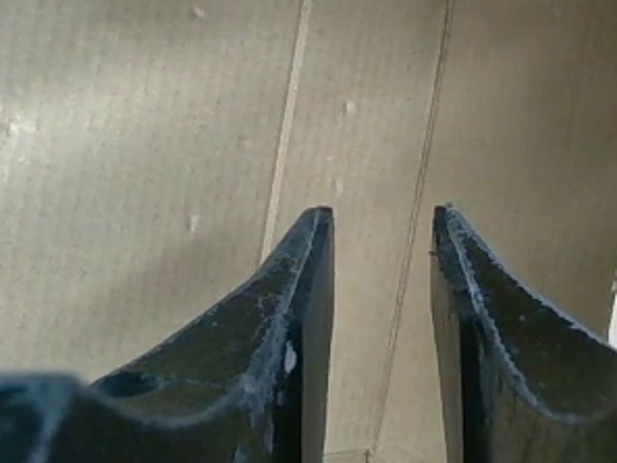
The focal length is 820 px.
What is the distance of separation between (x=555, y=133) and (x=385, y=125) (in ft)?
0.17

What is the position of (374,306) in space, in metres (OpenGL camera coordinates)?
(0.021, -0.022, -0.251)

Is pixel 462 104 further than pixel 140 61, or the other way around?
pixel 462 104

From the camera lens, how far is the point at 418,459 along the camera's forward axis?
0.25 meters

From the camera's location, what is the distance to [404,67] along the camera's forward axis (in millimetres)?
237

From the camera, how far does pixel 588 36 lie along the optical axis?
0.651ft

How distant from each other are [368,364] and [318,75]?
90mm

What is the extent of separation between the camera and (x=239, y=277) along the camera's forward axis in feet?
0.74

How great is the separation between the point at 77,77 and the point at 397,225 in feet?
0.34

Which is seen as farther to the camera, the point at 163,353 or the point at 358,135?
the point at 358,135

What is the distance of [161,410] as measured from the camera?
0.232 ft

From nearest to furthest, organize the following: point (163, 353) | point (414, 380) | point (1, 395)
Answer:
point (1, 395) < point (163, 353) < point (414, 380)

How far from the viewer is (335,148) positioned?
0.23 meters

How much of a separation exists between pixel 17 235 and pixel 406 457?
0.13m

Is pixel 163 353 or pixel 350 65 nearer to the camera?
pixel 163 353

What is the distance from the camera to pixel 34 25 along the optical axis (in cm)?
18.6

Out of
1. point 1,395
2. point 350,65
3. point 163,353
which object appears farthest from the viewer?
point 350,65

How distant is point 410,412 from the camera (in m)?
0.25

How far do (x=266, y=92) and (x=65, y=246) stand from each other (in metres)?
0.06

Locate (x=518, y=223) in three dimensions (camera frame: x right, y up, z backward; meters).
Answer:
(0.057, 0.002, -0.218)

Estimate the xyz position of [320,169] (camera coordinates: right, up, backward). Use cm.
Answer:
(0.4, 1.8, -23.2)

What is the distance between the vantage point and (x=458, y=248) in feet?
0.40
